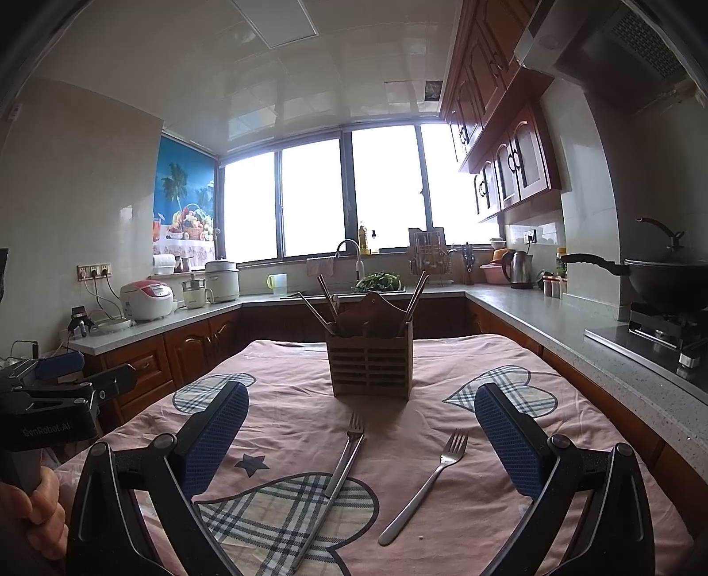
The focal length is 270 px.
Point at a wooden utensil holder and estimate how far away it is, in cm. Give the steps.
Location: (365, 364)
Edge pixels: (328, 360), (412, 360)
Apparent size = 412 − 328 = 84 px
Physical size ≈ 14.7 cm
Distance = focal length × physical size / apparent size = 270 × 14.7 / 84 = 47.2 cm
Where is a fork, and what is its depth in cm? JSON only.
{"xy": [455, 446], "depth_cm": 30.0}
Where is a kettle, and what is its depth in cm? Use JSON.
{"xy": [520, 277], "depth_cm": 140.1}
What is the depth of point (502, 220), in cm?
200.2
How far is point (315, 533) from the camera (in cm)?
18.4
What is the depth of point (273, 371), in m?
0.608
